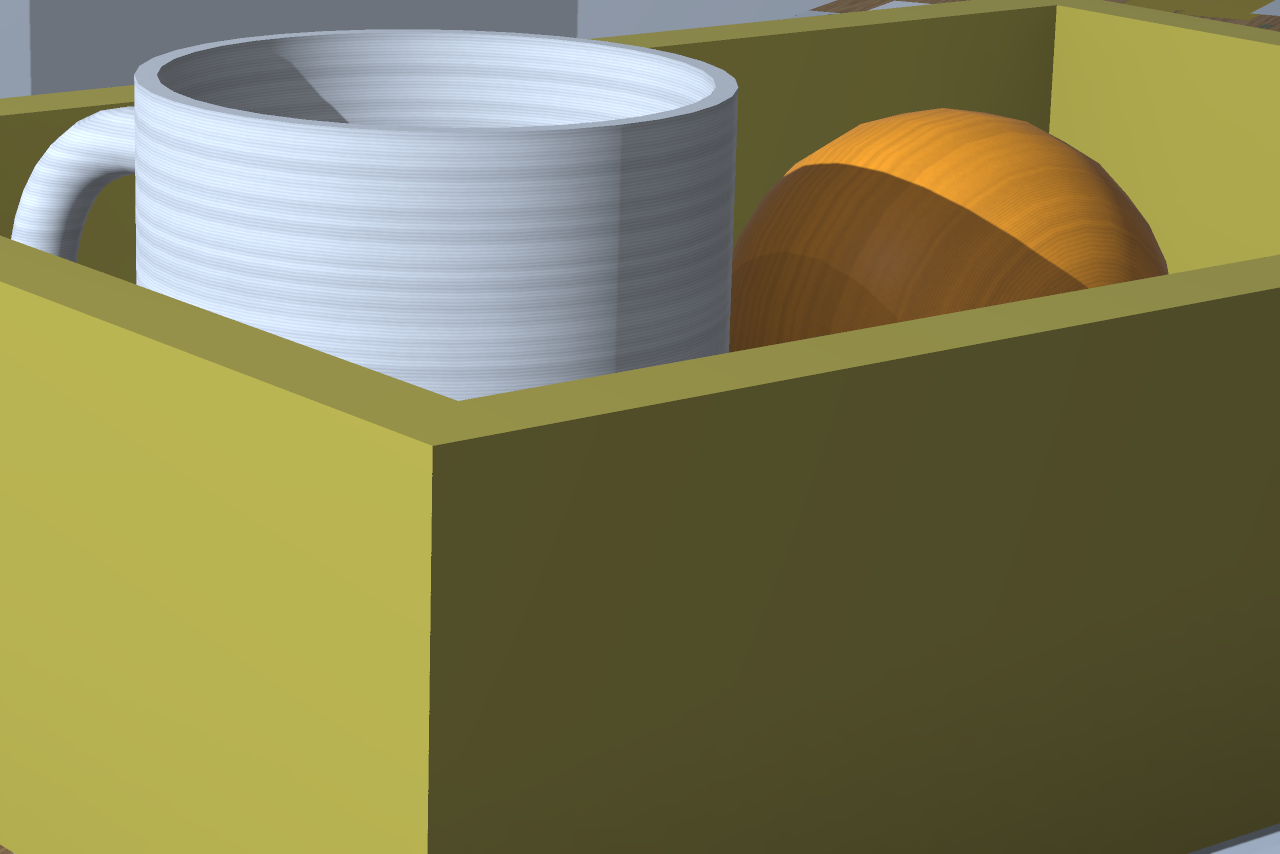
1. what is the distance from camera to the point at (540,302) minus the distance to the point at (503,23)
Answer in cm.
-349.3 cm
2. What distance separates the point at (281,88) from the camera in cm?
50.3 cm
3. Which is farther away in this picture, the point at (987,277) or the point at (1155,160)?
the point at (1155,160)
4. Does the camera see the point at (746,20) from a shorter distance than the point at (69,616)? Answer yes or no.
no
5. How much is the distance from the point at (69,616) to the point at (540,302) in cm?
7.1 cm
